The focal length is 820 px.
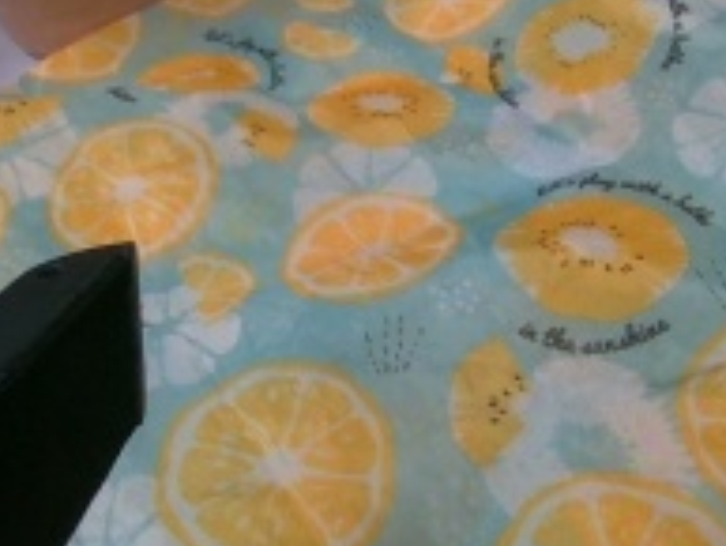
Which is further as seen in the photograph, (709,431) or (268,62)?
(268,62)

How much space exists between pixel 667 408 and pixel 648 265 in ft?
0.14

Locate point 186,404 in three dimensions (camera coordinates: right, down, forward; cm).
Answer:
(-4.2, 3.1, 20.0)

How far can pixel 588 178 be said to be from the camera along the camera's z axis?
235 mm

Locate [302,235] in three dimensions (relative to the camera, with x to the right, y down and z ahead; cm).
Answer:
(-1.7, -1.1, 23.6)

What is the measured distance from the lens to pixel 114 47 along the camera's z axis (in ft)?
0.99

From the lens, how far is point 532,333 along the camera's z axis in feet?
0.67

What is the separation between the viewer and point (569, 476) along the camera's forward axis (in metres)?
0.18

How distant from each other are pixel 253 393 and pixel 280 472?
0.072ft

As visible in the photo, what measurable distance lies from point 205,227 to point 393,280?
0.198 ft

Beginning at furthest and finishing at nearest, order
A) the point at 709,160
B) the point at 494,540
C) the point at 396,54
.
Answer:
1. the point at 396,54
2. the point at 709,160
3. the point at 494,540

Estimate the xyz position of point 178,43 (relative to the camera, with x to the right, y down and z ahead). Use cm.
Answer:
(-6.9, -8.6, 30.3)

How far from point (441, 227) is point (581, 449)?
0.247 feet

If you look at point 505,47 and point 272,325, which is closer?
point 272,325

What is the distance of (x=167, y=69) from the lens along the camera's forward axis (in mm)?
294

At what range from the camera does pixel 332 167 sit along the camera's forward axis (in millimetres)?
252

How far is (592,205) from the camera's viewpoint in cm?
22.6

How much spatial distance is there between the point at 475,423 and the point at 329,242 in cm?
7.0

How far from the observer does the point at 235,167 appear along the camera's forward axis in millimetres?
251

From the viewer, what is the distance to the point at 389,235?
23.2 centimetres

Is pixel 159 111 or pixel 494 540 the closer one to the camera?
pixel 494 540

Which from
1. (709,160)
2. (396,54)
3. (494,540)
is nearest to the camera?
(494,540)

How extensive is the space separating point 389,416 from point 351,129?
4.15 inches
